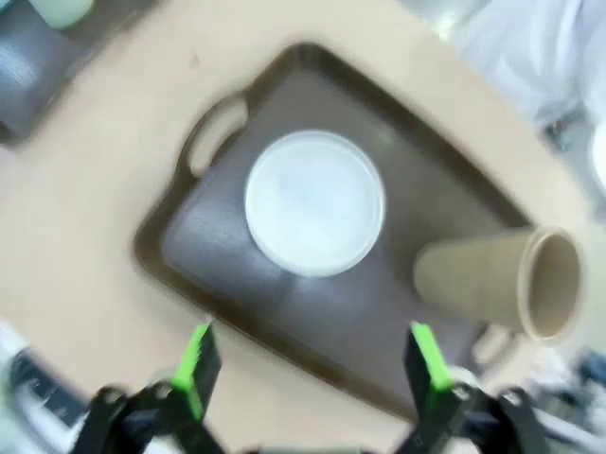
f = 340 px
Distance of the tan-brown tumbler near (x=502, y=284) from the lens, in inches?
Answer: about 8.1 in
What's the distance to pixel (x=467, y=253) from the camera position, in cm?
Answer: about 26.3 cm
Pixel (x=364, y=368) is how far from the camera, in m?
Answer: about 0.334 m
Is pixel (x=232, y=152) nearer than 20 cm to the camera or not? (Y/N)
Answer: N
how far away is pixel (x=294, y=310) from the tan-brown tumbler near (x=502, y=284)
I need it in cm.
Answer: about 18.8 cm
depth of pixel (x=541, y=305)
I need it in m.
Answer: about 0.237 m
